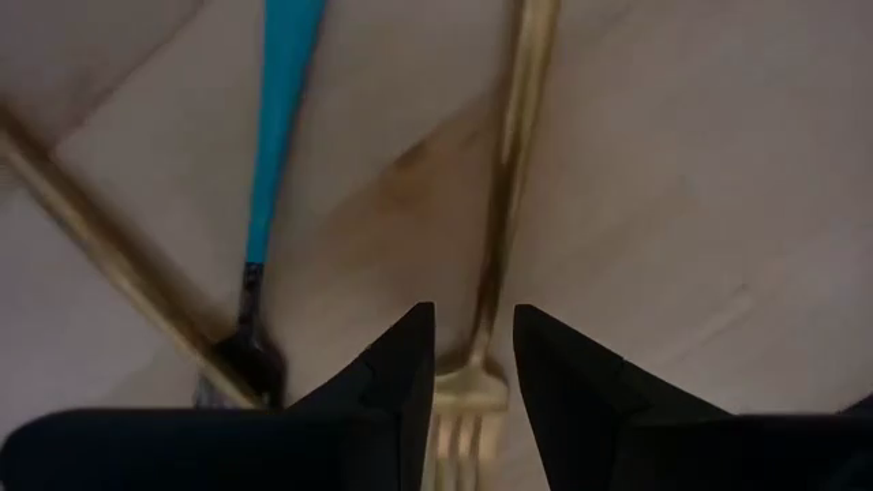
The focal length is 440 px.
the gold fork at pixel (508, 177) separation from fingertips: 37 mm
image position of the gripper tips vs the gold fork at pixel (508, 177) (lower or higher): lower
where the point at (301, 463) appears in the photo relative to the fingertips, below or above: below
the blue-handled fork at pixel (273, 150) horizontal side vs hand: left
